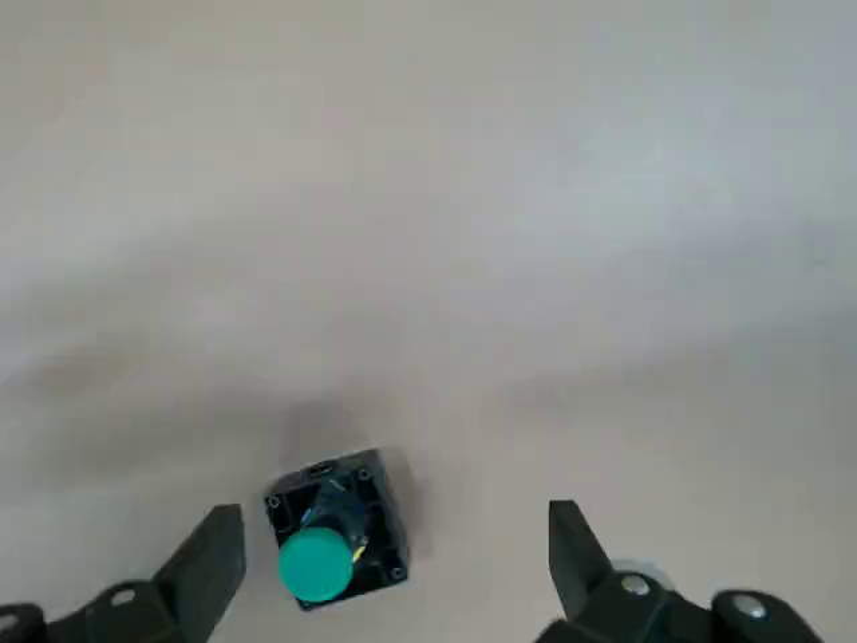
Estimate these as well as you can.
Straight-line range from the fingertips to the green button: 14.0 centimetres.
